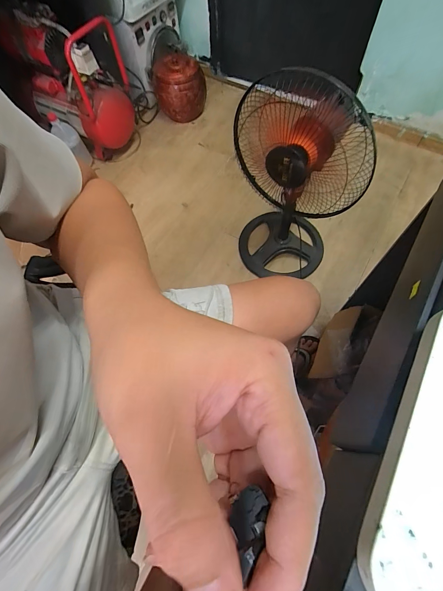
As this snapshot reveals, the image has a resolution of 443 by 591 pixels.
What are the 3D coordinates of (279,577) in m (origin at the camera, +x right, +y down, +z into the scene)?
(0.020, 0.096, 0.104)

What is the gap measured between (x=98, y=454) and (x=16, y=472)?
0.524 feet

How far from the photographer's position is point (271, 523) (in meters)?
0.11

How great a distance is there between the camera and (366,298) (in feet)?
2.76

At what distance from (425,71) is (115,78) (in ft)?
4.05

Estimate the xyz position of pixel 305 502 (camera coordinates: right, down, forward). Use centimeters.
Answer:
(3.0, 7.4, 10.8)

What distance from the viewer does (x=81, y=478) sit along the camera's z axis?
1.247 feet

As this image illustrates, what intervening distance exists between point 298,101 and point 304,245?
60.1cm

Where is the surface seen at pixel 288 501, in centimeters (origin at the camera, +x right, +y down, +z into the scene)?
(2.4, 7.4, 11.0)

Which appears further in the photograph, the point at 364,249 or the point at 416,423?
the point at 364,249

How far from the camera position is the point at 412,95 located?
3.991ft

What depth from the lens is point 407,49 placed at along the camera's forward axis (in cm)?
111.6

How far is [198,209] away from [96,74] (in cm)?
64.3

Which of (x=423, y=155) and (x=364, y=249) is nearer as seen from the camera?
(x=364, y=249)

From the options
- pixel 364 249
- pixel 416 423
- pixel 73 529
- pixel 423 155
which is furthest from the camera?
pixel 423 155

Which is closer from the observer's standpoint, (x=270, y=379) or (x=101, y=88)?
(x=270, y=379)

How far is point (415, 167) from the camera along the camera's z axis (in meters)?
1.34

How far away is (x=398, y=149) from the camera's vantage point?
53.88 inches

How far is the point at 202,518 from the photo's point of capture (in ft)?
0.32

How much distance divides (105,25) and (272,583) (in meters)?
1.54

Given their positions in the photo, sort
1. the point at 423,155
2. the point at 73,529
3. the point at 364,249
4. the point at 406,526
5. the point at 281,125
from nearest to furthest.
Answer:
the point at 406,526 → the point at 73,529 → the point at 281,125 → the point at 364,249 → the point at 423,155

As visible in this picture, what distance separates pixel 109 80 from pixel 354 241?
46.16 inches

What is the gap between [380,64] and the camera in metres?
1.18
